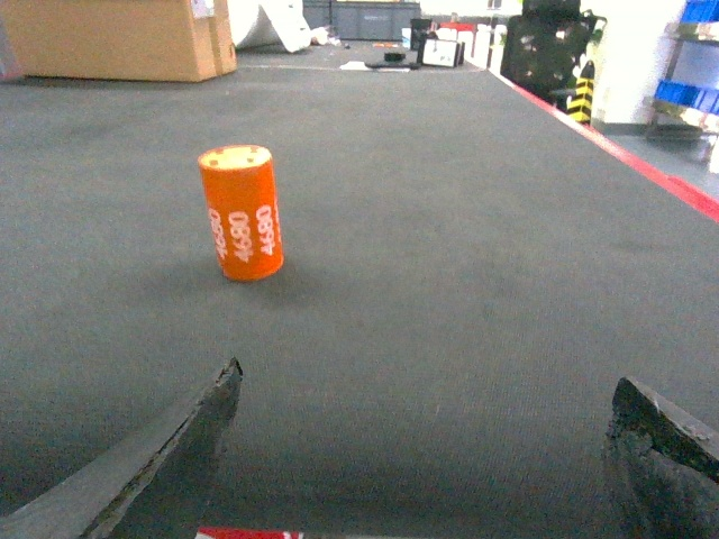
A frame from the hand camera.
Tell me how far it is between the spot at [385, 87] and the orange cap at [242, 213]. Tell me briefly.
About 0.939 m, straight-line.
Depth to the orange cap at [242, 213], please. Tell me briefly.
The orange cap at [242, 213] sits about 0.291 m away.
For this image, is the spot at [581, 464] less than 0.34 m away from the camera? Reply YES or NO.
YES.
